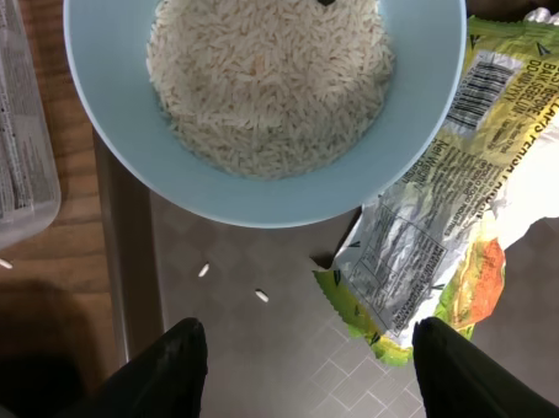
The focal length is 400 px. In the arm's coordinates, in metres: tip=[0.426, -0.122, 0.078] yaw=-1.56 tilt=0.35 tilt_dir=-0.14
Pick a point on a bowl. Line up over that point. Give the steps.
Bowl: pixel (110, 1)
Spot straight below the gripper: (298, 252)
Gap right in the picture ~ -0.063 m
Gap up in the picture ~ 0.093 m
Picture right, in the arm's axes = (cos(yaw), sin(yaw)) = (cos(-1.56), sin(-1.56)) = (0.011, -1.000)
Picture up, in the arm's axes = (-sin(yaw), cos(yaw)) = (1.000, 0.011)
Move = gap right * picture right + gap up * picture up = -0.063 * (0.011, -1.000) + 0.093 * (1.000, 0.011) = (0.092, 0.064) m
New position = tip + move = (0.426, -0.122) + (0.092, 0.064) = (0.518, -0.058) m
Length of the move = sqrt(0.092**2 + 0.064**2) = 0.112 m
Already lined up (within 0.02 m)? 0.112 >= 0.02, so no
